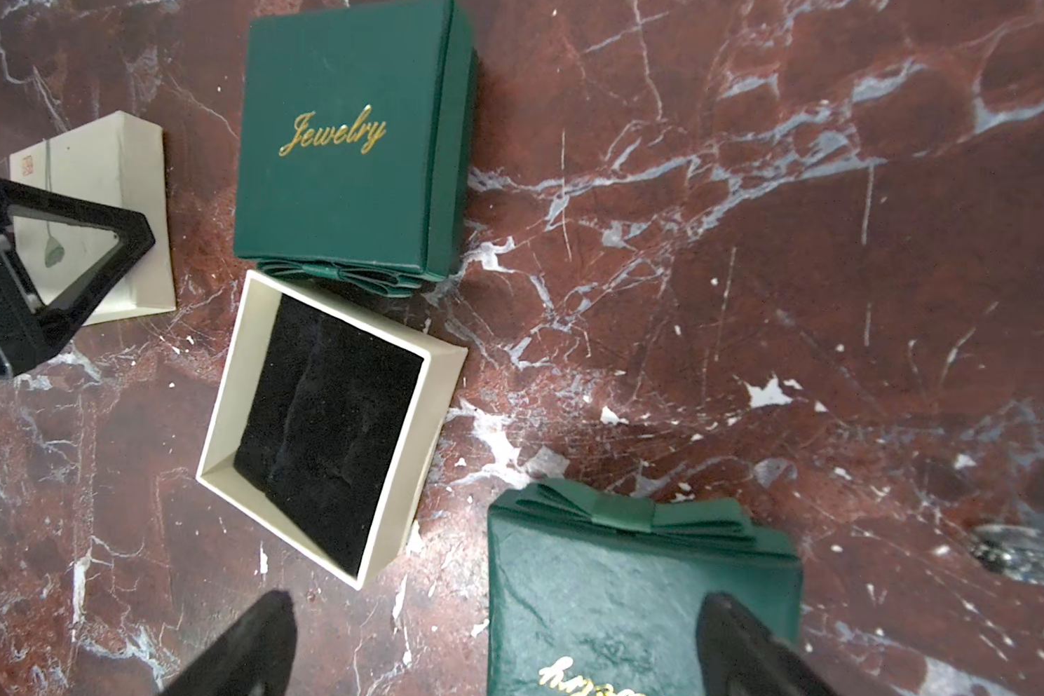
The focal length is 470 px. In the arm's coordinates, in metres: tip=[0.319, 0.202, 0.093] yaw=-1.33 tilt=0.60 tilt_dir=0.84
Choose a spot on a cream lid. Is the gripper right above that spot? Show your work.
Cream lid: pixel (121, 153)
Going straight down, the gripper lands at: (550, 529)
Offset right in the picture ≈ -0.210 m
Offset up in the picture ≈ 0.135 m
Picture right, in the arm's axes = (cos(yaw), sin(yaw)) = (cos(-1.33), sin(-1.33)) = (0.238, -0.971)
Picture up, in the arm's axes = (-sin(yaw), cos(yaw)) = (0.971, 0.238)
Move = offset right × picture right + offset up × picture up = -0.210 × (0.238, -0.971) + 0.135 × (0.971, 0.238) = (0.081, 0.236) m
Goal = tip + move = (0.319, 0.202) + (0.081, 0.236) = (0.400, 0.438) m
Length of the move = √(0.081² + 0.236²) = 0.250 m
Lined up (within 0.02 m)? 0.250 ≥ 0.02, so no
